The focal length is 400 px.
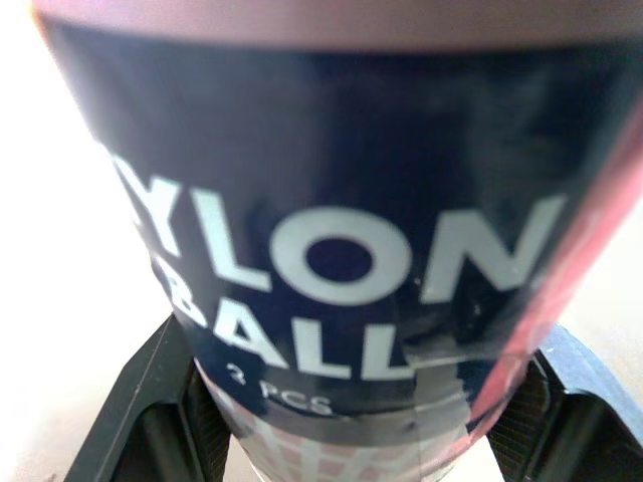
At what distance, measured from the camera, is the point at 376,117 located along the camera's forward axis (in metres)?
0.035

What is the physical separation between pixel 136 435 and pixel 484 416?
0.177ft

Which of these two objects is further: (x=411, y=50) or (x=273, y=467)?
(x=273, y=467)

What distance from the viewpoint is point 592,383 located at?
0.059m

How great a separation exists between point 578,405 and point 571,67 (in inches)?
1.97

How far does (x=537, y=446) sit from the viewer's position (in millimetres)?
64

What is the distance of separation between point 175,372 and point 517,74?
6.1cm

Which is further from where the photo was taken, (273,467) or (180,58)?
(273,467)

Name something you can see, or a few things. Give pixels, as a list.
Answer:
- tube [332,250]

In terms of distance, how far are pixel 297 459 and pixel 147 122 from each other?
0.054m

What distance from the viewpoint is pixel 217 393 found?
0.206 feet

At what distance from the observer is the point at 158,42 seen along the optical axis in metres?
0.035

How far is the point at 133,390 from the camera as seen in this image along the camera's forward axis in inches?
2.38

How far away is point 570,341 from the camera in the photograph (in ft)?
0.215

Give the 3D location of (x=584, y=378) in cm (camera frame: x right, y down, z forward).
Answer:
(4.0, 2.1, 6.0)

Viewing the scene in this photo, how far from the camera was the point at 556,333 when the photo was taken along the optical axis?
0.067 metres

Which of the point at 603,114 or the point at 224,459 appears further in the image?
the point at 224,459

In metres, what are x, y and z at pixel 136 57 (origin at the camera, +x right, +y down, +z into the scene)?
(-0.018, -0.017, 0.037)
